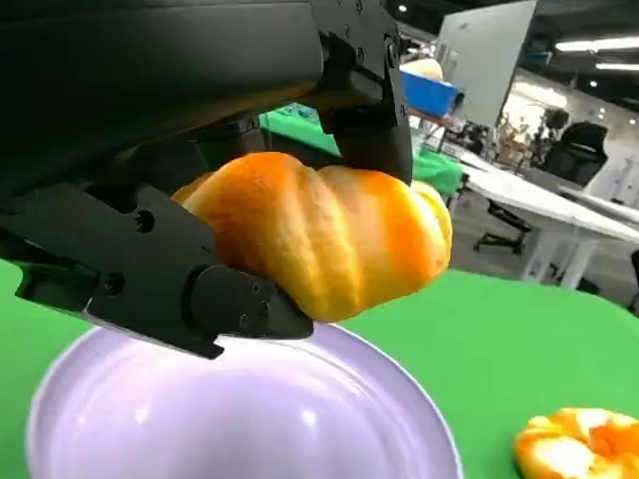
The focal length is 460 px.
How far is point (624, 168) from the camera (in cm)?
532.4
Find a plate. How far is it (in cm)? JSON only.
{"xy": [246, 417], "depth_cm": 23.7}
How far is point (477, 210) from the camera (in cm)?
472.4
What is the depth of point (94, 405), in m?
0.21
